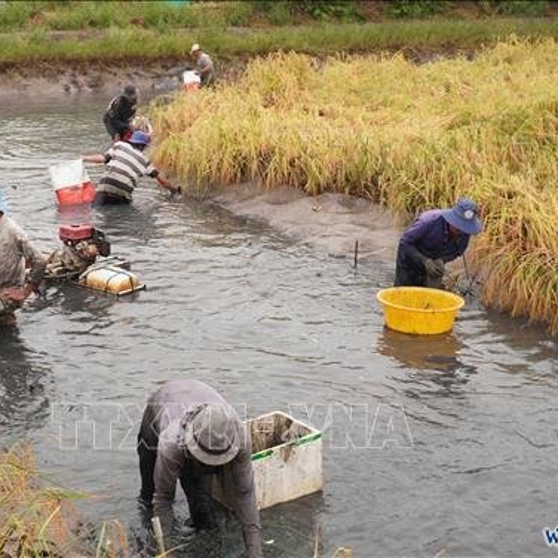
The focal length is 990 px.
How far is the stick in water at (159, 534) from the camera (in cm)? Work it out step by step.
Opposite edges: (155, 516), (162, 557)
Physical size: about 22.6 cm
Size in the image = sqrt((162 - 155)^2 + (557 - 516)^2) = 42 px
Distance from the camera = focal length * physical size / size in the image = 990 * 22.6 / 42 = 532.7 cm
